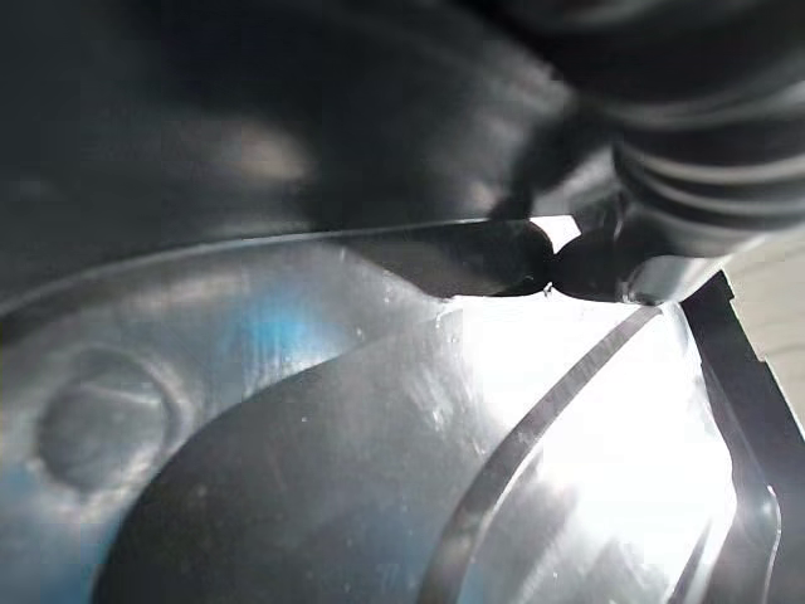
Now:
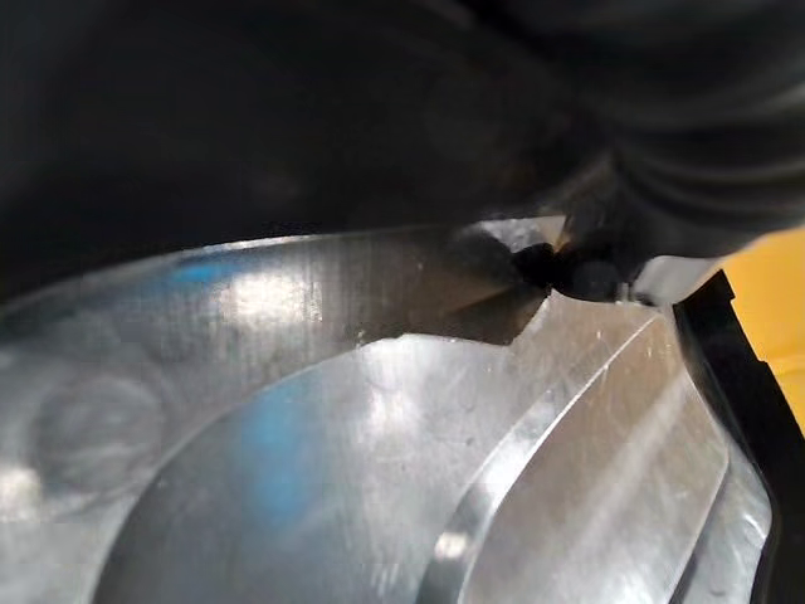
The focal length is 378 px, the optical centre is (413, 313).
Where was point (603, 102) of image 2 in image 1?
on the gripper
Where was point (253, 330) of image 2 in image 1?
moved
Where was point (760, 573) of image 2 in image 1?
out of view
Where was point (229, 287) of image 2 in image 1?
moved
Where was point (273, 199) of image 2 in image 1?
on the gripper
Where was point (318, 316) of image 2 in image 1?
moved
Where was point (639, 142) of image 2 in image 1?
on the gripper
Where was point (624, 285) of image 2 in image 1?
on the gripper
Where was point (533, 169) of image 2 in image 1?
on the gripper
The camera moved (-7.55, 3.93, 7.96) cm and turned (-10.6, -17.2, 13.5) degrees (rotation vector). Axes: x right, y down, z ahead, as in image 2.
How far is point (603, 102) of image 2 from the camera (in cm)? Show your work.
In image 1: it moves with the camera, so can't triangulate
Depth by eye: about 4.9 cm
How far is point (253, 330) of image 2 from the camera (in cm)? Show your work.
In image 1: it moved, so can't triangulate
Depth by eye: about 7.3 cm
